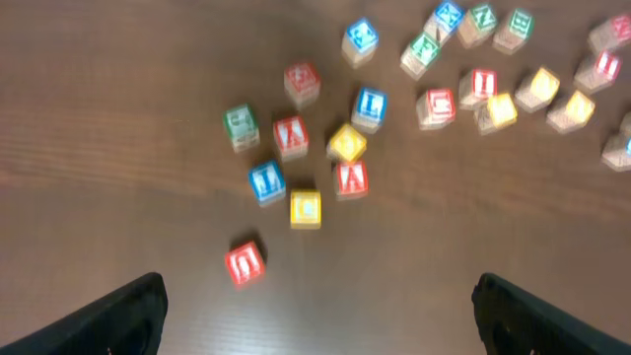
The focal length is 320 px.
> what is distance of point (354, 29) to the camera
Around 362 millimetres.
> What's the depth to point (262, 313)?
327 millimetres or so.
> Taking depth into account, what's the distance between point (354, 29) and point (262, 313)?
Around 324 millimetres, point to point.
> camera to point (37, 176) distance pls
I'd estimate 324 millimetres.
> Please tell me the depth of point (116, 25) as seen from the camera.
362 millimetres or so.
> Estimate the distance from the camera to point (536, 149).
Estimated at 398 millimetres.
> Please tell me the depth of point (388, 122) as seen from the camera.
Its depth is about 380 millimetres.
